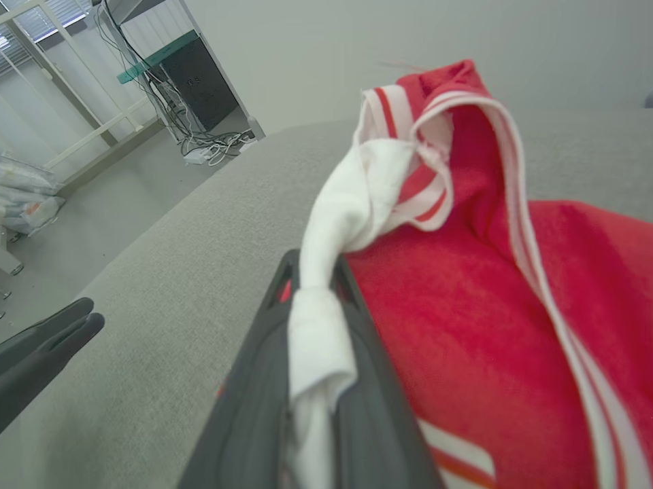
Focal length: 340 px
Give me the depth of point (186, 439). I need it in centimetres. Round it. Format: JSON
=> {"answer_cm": 18}
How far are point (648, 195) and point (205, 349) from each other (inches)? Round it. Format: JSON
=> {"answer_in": 11}
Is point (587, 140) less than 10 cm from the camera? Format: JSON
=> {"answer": false}
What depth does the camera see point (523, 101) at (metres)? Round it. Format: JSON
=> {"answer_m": 0.53}
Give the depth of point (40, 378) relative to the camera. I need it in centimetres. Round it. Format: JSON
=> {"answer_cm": 17}
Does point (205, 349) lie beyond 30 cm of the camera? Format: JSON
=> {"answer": false}
